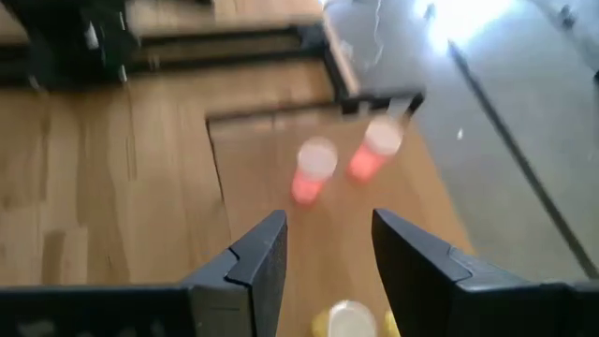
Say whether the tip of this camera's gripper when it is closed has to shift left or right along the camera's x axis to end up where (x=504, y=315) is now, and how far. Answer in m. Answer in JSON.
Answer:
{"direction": "right", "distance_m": 0.021}

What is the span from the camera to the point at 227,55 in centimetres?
47.8

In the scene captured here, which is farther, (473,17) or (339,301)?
(473,17)

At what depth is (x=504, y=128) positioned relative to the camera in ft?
5.577

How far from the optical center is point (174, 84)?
452mm

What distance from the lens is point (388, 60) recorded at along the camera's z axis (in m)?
1.779

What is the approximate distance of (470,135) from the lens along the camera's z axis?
64.44 inches

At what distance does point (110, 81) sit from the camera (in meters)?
0.428

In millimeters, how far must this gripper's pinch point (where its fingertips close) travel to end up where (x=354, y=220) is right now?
145

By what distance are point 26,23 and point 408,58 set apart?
5.926 ft

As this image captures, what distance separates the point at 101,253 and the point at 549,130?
2207mm

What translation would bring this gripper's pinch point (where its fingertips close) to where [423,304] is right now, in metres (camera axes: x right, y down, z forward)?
(0.017, 0.014, -0.038)

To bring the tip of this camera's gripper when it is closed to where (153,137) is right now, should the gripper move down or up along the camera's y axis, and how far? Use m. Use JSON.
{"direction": "up", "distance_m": 0.061}

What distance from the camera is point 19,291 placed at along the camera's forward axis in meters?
0.034

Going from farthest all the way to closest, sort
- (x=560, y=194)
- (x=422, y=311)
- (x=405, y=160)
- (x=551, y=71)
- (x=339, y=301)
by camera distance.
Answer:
(x=551, y=71) → (x=560, y=194) → (x=405, y=160) → (x=339, y=301) → (x=422, y=311)

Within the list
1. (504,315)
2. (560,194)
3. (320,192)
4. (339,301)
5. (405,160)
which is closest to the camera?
(504,315)

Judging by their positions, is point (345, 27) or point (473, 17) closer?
point (345, 27)

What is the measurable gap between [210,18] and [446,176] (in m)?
1.339

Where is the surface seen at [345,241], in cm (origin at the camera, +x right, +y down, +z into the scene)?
(3.2, 5.8, 24.0)

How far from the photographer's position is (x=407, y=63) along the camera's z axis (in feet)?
5.883

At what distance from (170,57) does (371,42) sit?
1.593 meters

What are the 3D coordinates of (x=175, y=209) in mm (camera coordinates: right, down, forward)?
(-161, 51, 375)

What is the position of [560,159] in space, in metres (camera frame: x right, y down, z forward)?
(1.423, -0.048, 1.676)

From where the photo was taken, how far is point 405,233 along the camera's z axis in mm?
84

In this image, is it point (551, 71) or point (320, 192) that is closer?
point (320, 192)

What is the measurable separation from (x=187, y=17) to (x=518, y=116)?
1916 millimetres

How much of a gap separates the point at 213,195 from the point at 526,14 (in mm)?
2792
